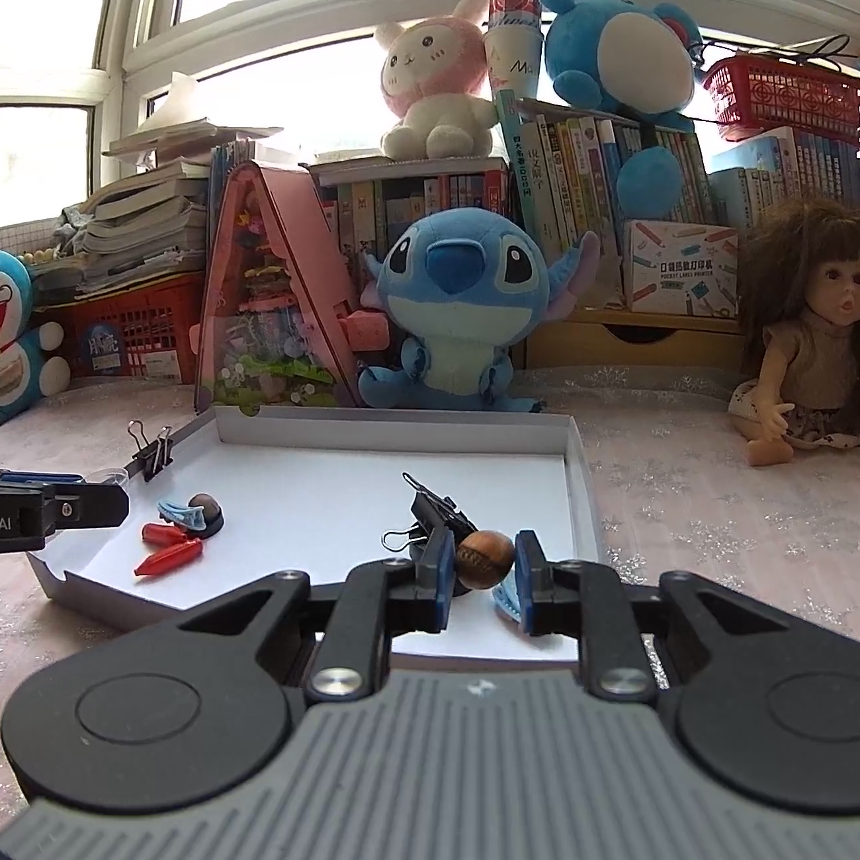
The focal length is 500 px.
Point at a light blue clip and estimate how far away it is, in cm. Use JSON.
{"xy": [182, 515], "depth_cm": 25.1}
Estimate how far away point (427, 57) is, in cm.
48.7
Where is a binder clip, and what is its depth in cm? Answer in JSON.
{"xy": [152, 455], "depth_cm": 29.8}
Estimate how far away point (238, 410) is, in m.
0.38
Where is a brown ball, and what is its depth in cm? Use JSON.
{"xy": [487, 554], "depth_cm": 12.7}
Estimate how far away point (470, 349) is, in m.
0.41
